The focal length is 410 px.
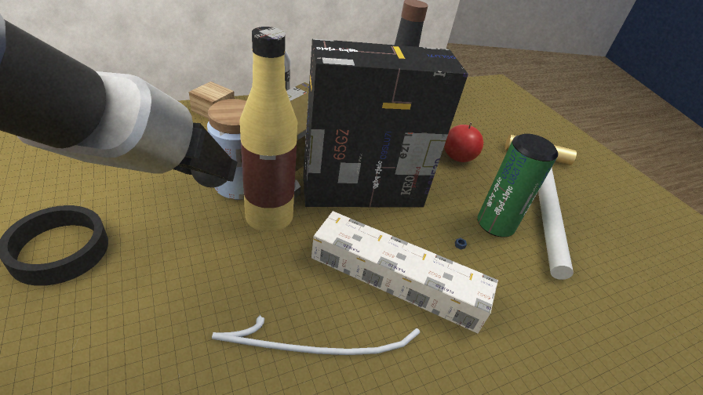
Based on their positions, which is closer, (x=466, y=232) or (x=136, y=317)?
(x=136, y=317)

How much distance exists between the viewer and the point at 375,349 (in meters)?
0.40

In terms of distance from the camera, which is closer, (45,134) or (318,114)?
(45,134)

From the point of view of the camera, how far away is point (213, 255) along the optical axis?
1.529ft

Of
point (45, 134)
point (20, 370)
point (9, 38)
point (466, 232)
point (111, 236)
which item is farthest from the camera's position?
point (466, 232)

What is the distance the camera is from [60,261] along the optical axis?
0.41 metres

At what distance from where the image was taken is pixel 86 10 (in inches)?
30.24

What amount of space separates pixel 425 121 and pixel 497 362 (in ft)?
0.88

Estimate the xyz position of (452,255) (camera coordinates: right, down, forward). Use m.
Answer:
(0.126, 0.072, 0.514)

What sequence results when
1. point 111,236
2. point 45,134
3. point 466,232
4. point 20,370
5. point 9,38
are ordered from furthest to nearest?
point 466,232 → point 111,236 → point 20,370 → point 45,134 → point 9,38

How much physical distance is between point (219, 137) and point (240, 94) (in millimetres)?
572

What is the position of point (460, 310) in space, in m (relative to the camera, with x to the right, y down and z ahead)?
(0.113, 0.117, 0.425)

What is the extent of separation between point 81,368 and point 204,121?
1.347 ft

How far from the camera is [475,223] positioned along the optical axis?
56.4cm

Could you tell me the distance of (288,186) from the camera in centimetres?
47.2

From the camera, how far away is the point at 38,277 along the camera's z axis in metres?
0.40

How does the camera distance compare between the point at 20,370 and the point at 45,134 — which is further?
the point at 20,370

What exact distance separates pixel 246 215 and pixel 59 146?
10.22 inches

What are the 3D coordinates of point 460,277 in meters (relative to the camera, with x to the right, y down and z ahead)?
(0.116, 0.085, 0.437)

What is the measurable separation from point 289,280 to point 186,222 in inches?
5.97

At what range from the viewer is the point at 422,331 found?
1.405 ft

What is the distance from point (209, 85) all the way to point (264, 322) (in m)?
0.44

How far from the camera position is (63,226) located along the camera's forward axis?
1.540 ft
